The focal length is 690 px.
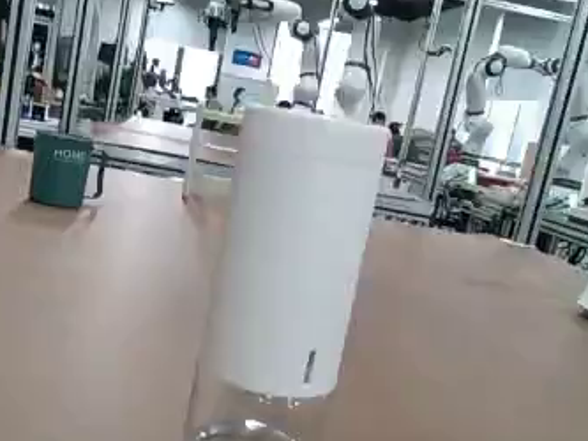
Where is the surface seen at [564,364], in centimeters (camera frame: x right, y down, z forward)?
(25.7, 13.9, 67.4)

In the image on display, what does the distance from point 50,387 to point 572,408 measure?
403mm

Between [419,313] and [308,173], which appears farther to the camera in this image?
[419,313]

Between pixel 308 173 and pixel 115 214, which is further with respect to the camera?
pixel 115 214

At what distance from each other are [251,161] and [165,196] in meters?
0.977

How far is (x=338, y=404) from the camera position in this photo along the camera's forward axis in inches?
18.11

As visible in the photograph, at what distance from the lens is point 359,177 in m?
0.262

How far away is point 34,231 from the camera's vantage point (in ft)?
2.491

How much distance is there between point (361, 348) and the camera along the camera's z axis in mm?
594

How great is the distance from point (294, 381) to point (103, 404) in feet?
0.534

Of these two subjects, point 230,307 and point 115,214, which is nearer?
point 230,307

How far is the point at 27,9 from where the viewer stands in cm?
134.8

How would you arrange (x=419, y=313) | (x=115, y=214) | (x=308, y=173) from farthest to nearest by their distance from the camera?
(x=115, y=214)
(x=419, y=313)
(x=308, y=173)

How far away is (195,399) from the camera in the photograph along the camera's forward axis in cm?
29.1

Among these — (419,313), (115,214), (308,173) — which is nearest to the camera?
(308,173)

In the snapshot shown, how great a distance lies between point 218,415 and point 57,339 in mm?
229

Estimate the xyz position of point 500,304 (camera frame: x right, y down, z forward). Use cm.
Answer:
(26.0, 10.7, 89.1)

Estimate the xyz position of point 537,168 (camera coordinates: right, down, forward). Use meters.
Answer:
(0.572, -0.121, 1.676)

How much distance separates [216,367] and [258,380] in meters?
0.019

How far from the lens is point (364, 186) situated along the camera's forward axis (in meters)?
0.265

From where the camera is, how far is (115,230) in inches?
33.36

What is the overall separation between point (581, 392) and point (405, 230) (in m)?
0.809

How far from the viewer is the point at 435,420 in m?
0.469
